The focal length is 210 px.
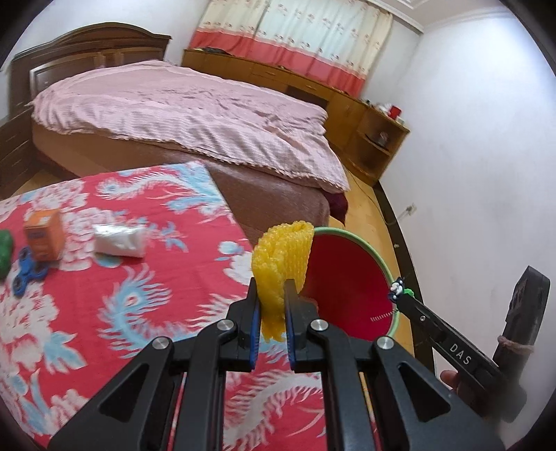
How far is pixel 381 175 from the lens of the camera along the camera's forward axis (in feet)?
6.948

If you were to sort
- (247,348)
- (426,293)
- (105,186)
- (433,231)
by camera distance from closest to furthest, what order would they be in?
(247,348), (105,186), (426,293), (433,231)

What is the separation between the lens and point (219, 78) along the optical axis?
5.550ft

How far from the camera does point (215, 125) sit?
0.666 metres

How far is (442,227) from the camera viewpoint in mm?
1060

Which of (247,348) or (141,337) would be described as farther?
(141,337)

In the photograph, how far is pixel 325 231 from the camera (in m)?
0.399

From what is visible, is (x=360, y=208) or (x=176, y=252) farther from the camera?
(x=360, y=208)

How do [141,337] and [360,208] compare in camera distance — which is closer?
[141,337]

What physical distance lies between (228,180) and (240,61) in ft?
8.791

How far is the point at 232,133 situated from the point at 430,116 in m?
1.921

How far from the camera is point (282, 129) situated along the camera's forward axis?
2.665 ft

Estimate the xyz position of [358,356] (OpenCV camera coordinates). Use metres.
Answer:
(0.029, 0.045, 0.062)

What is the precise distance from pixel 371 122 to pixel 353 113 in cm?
28.6

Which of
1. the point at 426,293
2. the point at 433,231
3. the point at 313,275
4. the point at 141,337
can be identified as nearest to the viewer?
the point at 141,337

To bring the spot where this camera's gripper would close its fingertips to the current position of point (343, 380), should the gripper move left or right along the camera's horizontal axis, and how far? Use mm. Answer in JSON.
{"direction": "right", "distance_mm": 19}

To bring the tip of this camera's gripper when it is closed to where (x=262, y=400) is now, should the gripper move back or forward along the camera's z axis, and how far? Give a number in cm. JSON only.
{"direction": "forward", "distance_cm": 2.3}

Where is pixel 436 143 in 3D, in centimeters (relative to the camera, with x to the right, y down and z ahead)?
(132.2, -70.5, 127.6)

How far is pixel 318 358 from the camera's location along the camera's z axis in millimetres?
62

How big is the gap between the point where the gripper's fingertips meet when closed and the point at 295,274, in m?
0.022

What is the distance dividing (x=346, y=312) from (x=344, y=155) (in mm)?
2352

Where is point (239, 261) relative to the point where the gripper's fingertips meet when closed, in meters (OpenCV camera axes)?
(-0.046, 0.005, 0.135)

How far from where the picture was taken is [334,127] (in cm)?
248.6

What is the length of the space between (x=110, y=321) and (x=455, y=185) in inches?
64.86

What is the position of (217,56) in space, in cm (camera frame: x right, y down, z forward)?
(-82.0, -243.2, 216.9)

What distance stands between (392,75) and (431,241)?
260.6 cm

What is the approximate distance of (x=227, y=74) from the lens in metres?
2.323
